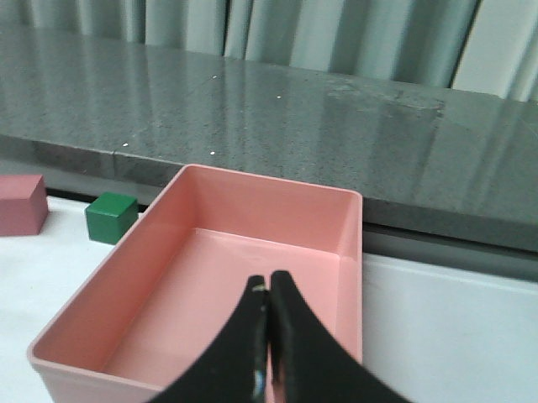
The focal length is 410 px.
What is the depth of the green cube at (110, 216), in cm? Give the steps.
True span ~ 6.9 cm
Opposite edges: (106, 243), (115, 193)
Span in the image = sqrt((115 - 106)**2 + (243 - 193)**2) = 51 px
Distance = focal length * true span / span in the image = 410 * 6.9 / 51 = 55.5 cm
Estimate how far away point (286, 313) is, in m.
0.089
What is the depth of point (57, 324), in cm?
32.6
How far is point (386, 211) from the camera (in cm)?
54.7
